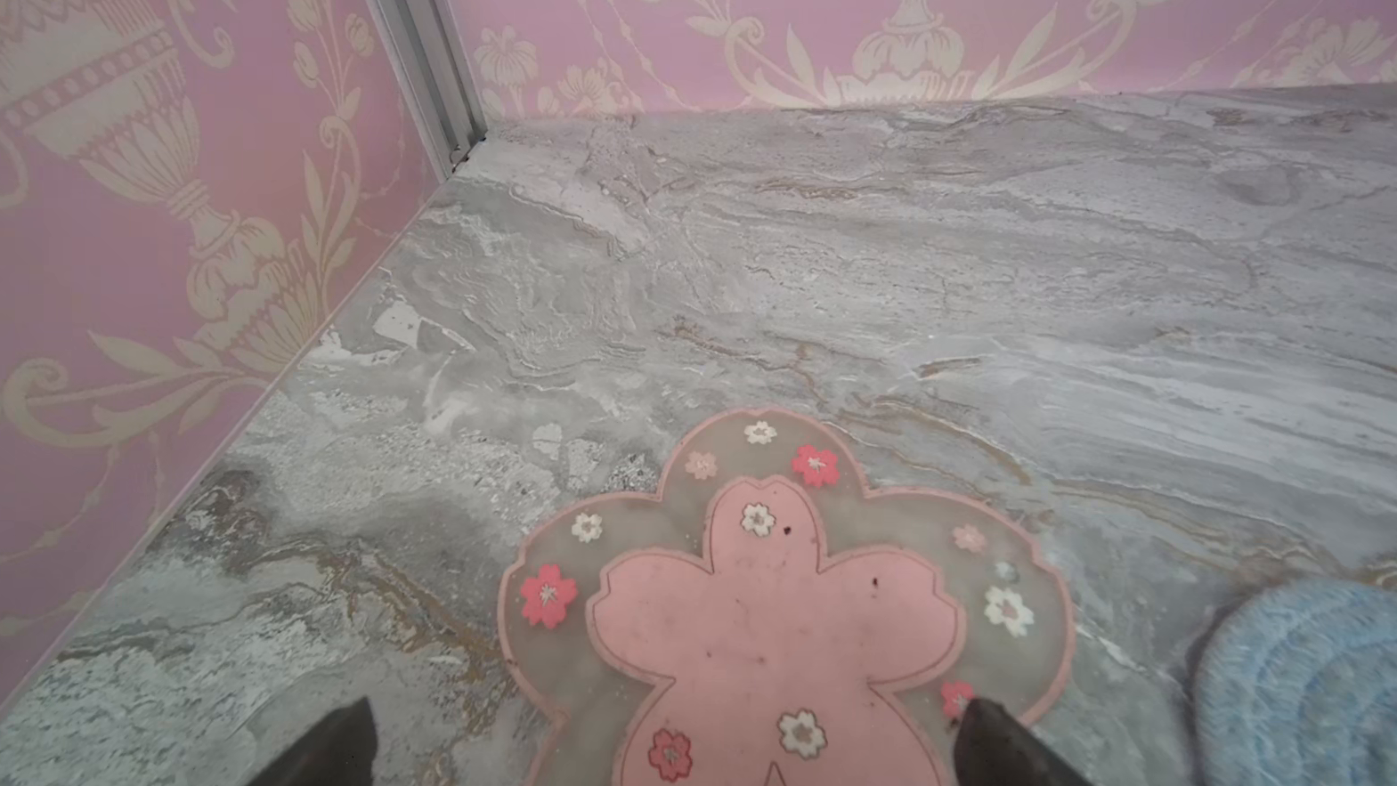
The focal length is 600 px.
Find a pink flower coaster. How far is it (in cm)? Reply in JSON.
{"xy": [756, 628], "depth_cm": 16.4}
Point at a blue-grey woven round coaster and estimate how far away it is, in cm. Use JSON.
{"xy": [1356, 692], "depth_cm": 13.2}
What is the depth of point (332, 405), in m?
0.249
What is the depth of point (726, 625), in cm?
16.6
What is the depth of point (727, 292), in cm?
26.3
